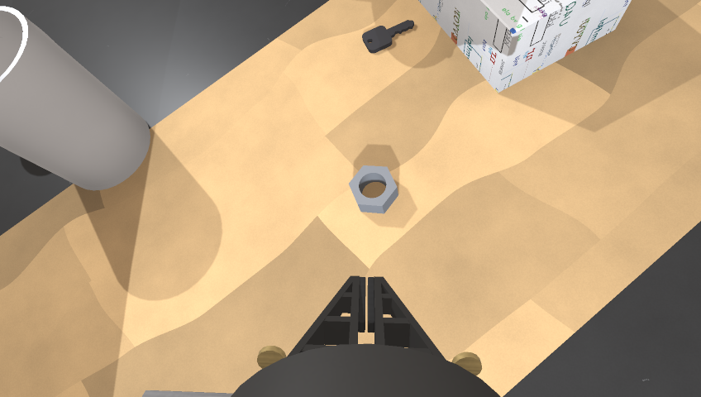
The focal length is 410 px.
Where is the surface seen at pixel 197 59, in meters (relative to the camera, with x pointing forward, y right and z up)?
(0.327, -0.123, 0.112)

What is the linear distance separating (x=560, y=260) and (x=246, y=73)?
0.250 meters

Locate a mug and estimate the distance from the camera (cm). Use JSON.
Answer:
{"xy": [63, 111], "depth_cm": 23.4}

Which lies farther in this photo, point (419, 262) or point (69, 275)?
point (69, 275)

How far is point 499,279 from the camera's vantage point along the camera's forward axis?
8.85 inches

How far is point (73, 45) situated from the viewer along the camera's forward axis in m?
0.359

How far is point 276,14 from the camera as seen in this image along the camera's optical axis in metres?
0.330

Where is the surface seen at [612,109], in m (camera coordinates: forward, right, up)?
(0.250, 0.161, 0.055)

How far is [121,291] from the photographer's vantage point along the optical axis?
0.859 ft

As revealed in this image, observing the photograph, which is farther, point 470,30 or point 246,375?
point 470,30

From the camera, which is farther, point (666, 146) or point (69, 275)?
point (69, 275)

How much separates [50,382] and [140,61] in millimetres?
243

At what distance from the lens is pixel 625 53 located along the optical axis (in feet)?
0.862

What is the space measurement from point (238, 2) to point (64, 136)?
0.589ft

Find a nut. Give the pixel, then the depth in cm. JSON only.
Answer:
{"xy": [370, 177], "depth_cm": 25.3}

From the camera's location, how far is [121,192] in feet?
0.955

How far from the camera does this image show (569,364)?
0.204m

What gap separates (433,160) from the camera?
258 millimetres

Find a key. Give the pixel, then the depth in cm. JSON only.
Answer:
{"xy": [383, 35], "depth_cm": 29.8}

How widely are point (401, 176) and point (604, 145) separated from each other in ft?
0.399
